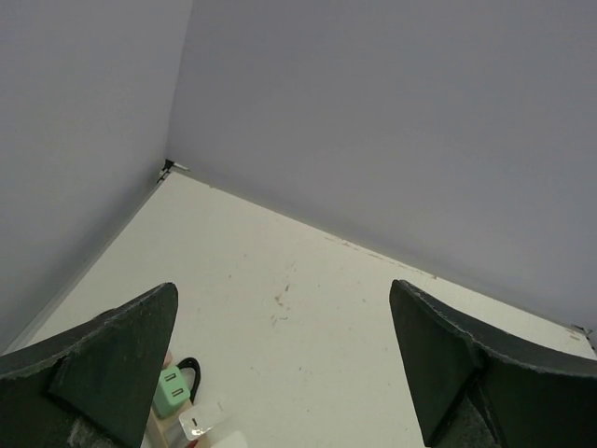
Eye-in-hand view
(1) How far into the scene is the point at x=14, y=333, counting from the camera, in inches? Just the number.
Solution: 18.0
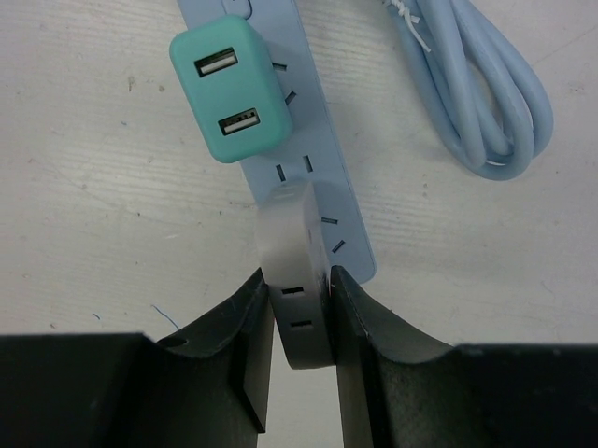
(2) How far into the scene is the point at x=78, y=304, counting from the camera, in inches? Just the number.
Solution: 8.8
